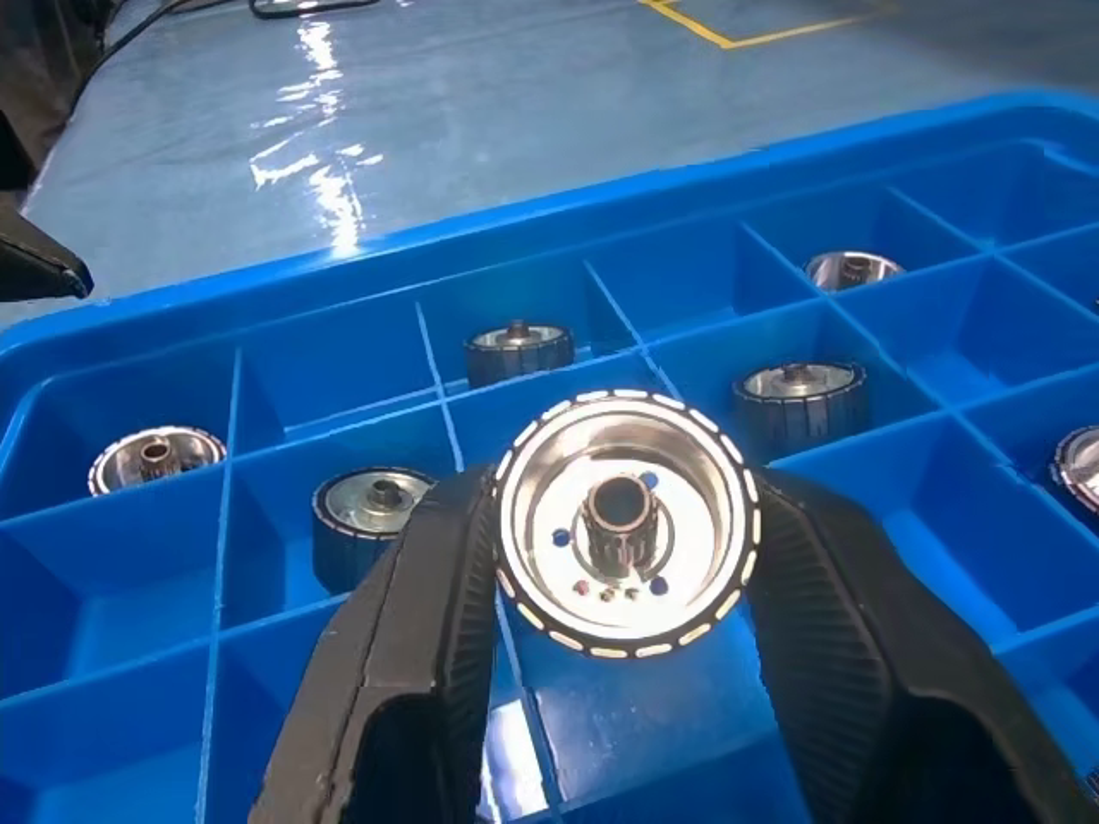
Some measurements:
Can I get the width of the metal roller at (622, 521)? Roughly 3.3 cm.
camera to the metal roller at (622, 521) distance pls Roughly 8.7 cm.
